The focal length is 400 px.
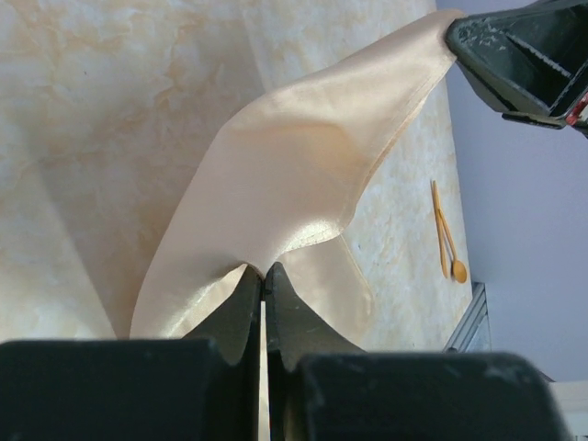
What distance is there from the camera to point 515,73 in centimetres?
24.9

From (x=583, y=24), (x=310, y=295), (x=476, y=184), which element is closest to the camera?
(x=583, y=24)

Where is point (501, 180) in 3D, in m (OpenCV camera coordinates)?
(0.396, -0.077, 0.788)

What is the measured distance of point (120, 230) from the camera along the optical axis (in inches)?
10.58

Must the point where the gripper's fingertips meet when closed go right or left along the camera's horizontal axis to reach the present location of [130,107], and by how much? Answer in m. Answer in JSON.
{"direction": "left", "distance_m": 0.105}

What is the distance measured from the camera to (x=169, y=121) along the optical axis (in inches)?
11.68

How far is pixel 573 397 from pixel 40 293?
2.000ft

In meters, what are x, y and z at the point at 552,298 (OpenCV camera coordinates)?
(0.522, 0.157, 0.835)

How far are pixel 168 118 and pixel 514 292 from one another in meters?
0.849

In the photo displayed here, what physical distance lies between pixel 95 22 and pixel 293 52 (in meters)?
0.207

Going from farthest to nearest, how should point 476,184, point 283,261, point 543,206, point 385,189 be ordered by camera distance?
1. point 476,184
2. point 543,206
3. point 385,189
4. point 283,261

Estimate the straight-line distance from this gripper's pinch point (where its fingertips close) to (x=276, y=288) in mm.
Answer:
36

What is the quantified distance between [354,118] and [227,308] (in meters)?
0.148

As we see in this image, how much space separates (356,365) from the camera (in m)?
0.033

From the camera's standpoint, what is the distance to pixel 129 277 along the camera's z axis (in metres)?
0.274

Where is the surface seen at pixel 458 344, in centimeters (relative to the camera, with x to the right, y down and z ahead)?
(32.4, 24.4, 80.5)

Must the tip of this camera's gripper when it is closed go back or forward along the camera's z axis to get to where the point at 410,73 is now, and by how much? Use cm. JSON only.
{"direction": "forward", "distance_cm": 7.9}

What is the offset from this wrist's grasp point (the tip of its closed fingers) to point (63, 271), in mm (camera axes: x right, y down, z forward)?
(-135, 13, 91)

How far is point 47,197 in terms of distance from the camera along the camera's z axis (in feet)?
0.761

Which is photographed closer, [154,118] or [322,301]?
[154,118]

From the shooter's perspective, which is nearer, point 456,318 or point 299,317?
point 299,317

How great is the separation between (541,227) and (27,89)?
2.783 ft

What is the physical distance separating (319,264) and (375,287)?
0.137 meters

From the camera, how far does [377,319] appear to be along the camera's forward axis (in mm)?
553

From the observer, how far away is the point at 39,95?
0.227 metres

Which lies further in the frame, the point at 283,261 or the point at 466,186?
the point at 466,186

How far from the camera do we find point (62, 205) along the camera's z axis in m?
0.239
